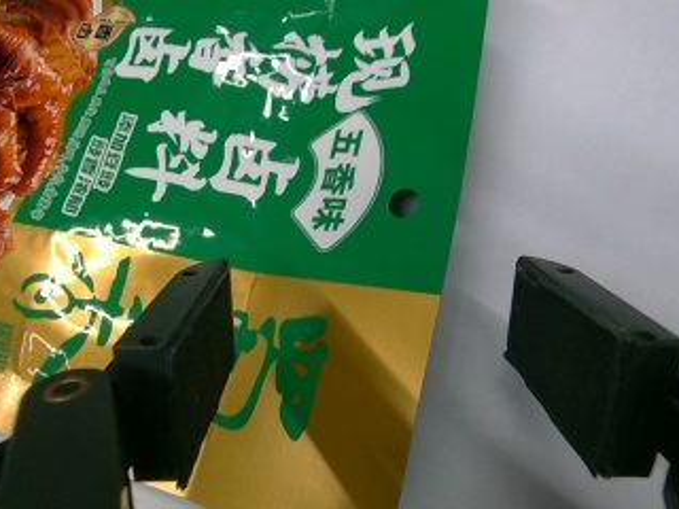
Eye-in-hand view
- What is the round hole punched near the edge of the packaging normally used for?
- It is normally used to hang the package on a display hook.
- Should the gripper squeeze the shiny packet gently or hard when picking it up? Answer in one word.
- Gently
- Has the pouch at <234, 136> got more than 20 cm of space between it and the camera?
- no
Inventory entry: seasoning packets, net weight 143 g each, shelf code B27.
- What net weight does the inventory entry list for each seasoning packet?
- The entry lists a net weight of 143 g for each packet.
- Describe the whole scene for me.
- A glossy green and gold food package with Chinese writing lies on a pale, plain surface, with a picture of reddish-brown food at its upper left. Two black gripper fingers reach into view from the left and right, one of them over the gold part of the package.
